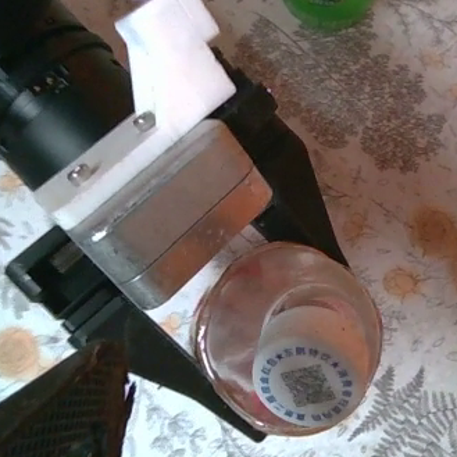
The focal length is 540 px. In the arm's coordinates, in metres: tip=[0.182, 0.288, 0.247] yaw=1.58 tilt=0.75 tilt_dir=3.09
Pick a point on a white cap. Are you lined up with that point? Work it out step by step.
White cap: at (306, 370)
Spot straight below the gripper: (308, 354)
Offset right in the picture ≈ 0.000 m
Offset up in the picture ≈ -0.004 m
Picture right, in the arm's axes = (cos(yaw), sin(yaw)) = (cos(1.58), sin(1.58)) = (-0.009, 1.000)
Picture up, in the arm's axes = (-sin(yaw), cos(yaw)) = (-1.000, -0.009)
Move = offset right × picture right + offset up × picture up = 0.000 × (-0.009, 1.000) + (-0.004) × (-1.000, -0.009) = (0.004, 0.000) m
Target = tip + move = (0.182, 0.288) + (0.004, 0.000) = (0.186, 0.288) m
Distance to move = √(0.004² + 0.000²) = 0.004 m
Lined up (within 0.02 m)? 0.004 < 0.02, so yes
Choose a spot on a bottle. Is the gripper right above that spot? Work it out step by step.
Bottle: at (286, 327)
Spot straight below the gripper: (308, 354)
Offset right in the picture ≈ -0.005 m
Offset up in the picture ≈ 0.007 m
Picture right, in the arm's axes = (cos(yaw), sin(yaw)) = (cos(1.58), sin(1.58)) = (-0.009, 1.000)
Picture up, in the arm's axes = (-sin(yaw), cos(yaw)) = (-1.000, -0.009)
Move = offset right × picture right + offset up × picture up = -0.005 × (-0.009, 1.000) + 0.007 × (-1.000, -0.009) = (-0.007, -0.005) m
Target = tip + move = (0.182, 0.288) + (-0.007, -0.005) = (0.175, 0.283) m
Distance to move = √((-0.007)² + (-0.005)²) = 0.009 m
Lined up (within 0.02 m)? 0.009 < 0.02, so yes
